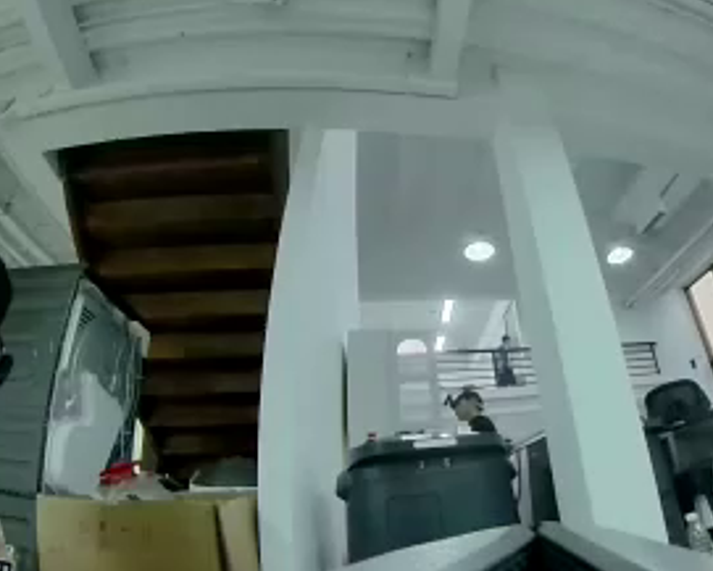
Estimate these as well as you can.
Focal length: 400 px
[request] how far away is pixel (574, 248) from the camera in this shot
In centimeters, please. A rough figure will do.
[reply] 116
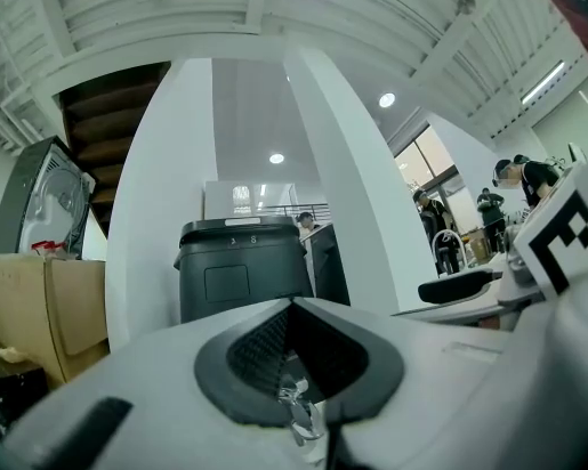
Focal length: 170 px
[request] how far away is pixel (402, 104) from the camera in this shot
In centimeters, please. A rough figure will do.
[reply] 353
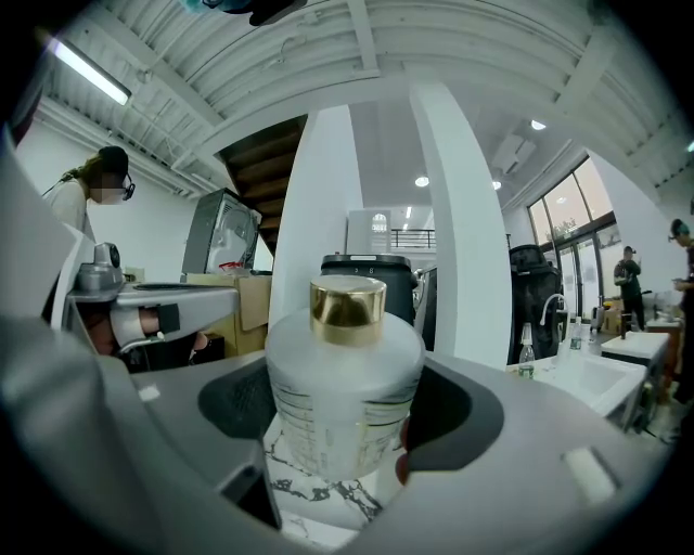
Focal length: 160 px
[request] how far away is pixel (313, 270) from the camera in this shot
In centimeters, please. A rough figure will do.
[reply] 120
